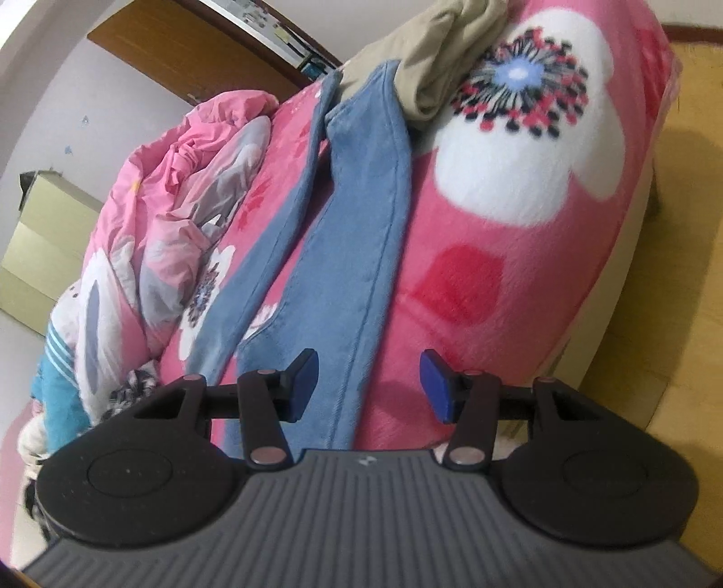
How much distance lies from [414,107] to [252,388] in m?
0.20

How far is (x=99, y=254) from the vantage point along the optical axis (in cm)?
58.2

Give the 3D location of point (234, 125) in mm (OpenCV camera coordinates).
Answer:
(-380, -462, 809)

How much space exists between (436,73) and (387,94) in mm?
40

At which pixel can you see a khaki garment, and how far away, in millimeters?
[452, 54], 198 millimeters

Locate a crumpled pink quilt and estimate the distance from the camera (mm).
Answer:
[181,181], 739 mm

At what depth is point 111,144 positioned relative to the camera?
1.81m

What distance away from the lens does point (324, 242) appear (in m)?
0.25

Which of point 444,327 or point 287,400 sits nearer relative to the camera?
point 287,400

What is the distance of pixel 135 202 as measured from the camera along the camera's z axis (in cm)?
66.3

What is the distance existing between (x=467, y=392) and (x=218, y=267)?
1.797 ft

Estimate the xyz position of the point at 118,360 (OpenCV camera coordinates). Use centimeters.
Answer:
(-53.0, 14.9, 55.0)

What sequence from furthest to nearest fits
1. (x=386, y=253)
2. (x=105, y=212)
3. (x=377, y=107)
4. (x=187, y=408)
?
(x=105, y=212)
(x=377, y=107)
(x=386, y=253)
(x=187, y=408)

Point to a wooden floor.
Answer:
(678,272)

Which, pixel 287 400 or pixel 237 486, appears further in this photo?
pixel 287 400

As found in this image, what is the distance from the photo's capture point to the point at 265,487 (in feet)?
0.16

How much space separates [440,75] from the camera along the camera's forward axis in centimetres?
20.5

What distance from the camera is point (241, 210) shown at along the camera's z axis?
59.6cm

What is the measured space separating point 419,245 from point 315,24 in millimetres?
1878

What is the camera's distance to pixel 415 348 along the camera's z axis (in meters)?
0.15
